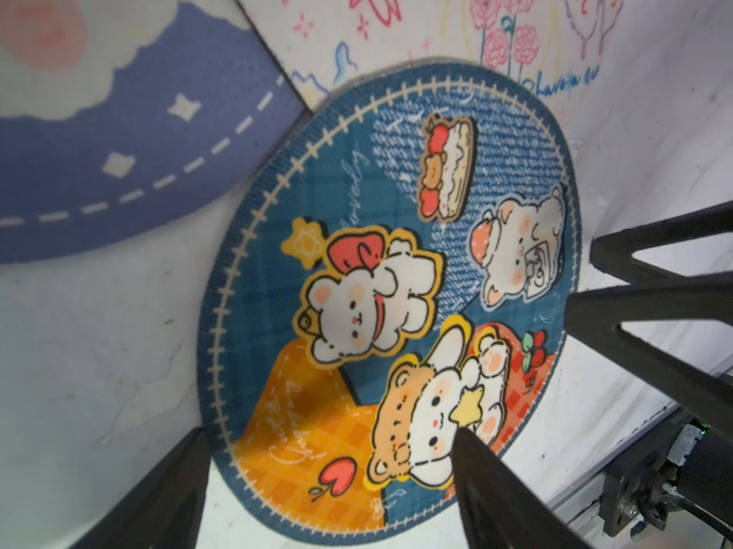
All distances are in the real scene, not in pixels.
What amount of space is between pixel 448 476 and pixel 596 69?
17.9 cm

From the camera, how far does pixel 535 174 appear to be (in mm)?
133

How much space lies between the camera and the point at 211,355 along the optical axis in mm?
85

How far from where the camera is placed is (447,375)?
0.132m

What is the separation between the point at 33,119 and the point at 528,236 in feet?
0.526

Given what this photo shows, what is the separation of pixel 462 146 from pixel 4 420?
14.6 cm

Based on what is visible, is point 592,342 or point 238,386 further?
point 592,342

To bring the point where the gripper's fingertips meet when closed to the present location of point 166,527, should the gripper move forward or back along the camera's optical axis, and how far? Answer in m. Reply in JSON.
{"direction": "back", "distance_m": 0.029}

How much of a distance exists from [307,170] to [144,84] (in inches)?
1.61

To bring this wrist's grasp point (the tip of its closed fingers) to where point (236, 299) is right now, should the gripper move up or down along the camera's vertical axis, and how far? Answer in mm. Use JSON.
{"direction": "up", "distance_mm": 43}

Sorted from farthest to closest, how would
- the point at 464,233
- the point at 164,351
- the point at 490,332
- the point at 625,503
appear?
the point at 625,503 > the point at 490,332 > the point at 464,233 > the point at 164,351

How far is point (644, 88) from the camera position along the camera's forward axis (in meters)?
0.159

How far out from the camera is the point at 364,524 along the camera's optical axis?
12.9 centimetres

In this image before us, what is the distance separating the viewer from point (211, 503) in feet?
0.322

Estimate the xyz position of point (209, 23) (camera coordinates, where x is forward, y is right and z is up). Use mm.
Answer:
(68, -37, 55)

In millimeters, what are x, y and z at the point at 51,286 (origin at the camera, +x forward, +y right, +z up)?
(64, -73, -3)

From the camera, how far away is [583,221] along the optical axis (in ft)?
0.527

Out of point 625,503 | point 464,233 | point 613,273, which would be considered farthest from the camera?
point 625,503

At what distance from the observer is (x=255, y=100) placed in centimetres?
7.6

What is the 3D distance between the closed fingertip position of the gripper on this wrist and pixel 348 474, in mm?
31

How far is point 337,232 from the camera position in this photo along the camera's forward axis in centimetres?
9.2

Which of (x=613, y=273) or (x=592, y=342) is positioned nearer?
(x=592, y=342)

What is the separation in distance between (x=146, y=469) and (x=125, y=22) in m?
0.108

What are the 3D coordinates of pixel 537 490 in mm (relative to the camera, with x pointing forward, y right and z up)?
(211, 108, -130)

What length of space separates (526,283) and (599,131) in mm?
73

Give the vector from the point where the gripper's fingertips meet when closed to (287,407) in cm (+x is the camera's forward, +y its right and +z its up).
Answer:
(0.3, -1.7, 0.9)
